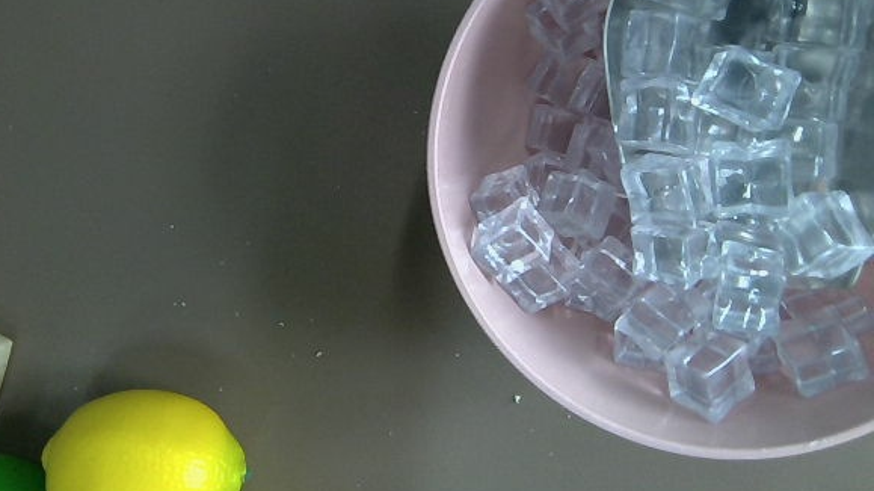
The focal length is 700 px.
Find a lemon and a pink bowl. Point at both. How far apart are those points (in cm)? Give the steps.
Lemon: at (144, 450), depth ≈ 30.6 cm
Pink bowl: at (557, 346), depth ≈ 28.0 cm
Gap in the image plane ≈ 18.3 cm
Depth gap = 30.6 - 28.0 = 2.6 cm
Straight-line distance = sqrt(gap in the image plane^2 + depth gap^2) = sqrt(18.3^2 + 2.6^2) = 18.5 cm
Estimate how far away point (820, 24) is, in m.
0.237
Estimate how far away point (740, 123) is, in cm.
24.0
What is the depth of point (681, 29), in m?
0.245
